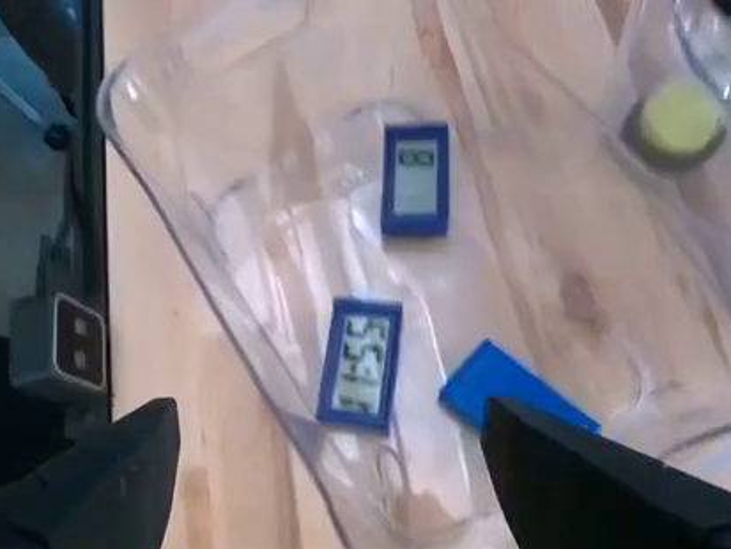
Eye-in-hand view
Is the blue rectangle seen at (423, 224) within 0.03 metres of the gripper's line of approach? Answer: No
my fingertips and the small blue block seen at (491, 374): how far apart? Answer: 0.172 metres
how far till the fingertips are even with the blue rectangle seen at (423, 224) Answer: 0.200 metres
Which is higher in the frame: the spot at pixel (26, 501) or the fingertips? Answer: The fingertips
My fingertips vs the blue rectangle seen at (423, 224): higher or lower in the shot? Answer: Lower
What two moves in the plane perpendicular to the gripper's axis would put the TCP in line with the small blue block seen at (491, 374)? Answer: Right by 0.082 metres, down by 0.059 metres
